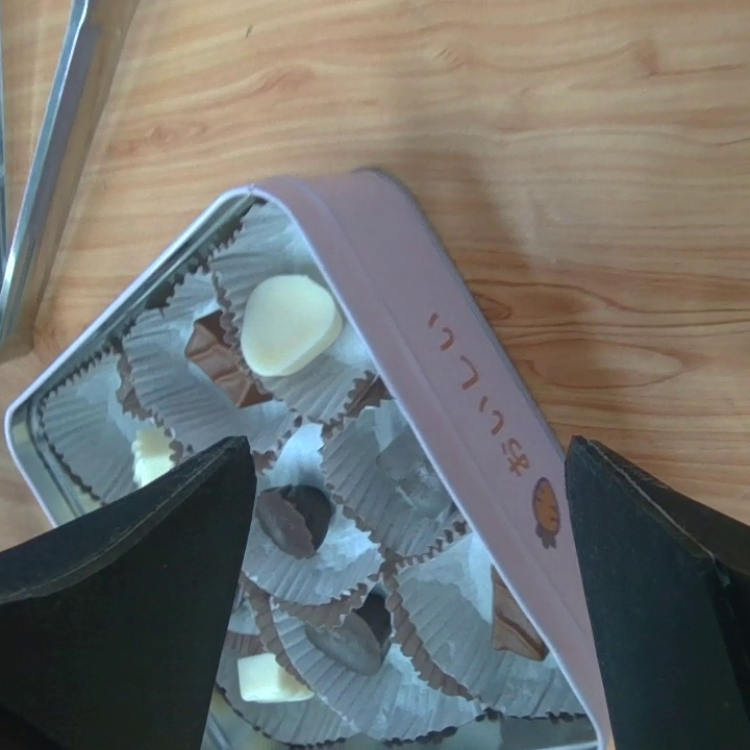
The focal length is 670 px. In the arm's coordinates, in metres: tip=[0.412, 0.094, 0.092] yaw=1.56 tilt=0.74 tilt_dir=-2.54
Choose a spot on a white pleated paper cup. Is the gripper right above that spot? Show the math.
White pleated paper cup: pixel (268, 251)
Going straight down, the gripper lands at: (457, 411)
Gap right in the picture ≈ -0.071 m
Gap up in the picture ≈ 0.035 m
Picture right, in the arm's axes = (cos(yaw), sin(yaw)) = (cos(1.56), sin(1.56)) = (0.011, 1.000)
Picture up, in the arm's axes = (-sin(yaw), cos(yaw)) = (-1.000, 0.011)
Move = gap right * picture right + gap up * picture up = -0.071 * (0.011, 1.000) + 0.035 * (-1.000, 0.011) = (-0.036, -0.071) m
New position = tip + move = (0.412, 0.094) + (-0.036, -0.071) = (0.376, 0.023) m
Distance to move = sqrt((-0.036)^2 + (-0.071)^2) = 0.080 m
Lined up (within 0.02 m)? 0.080 >= 0.02, so no
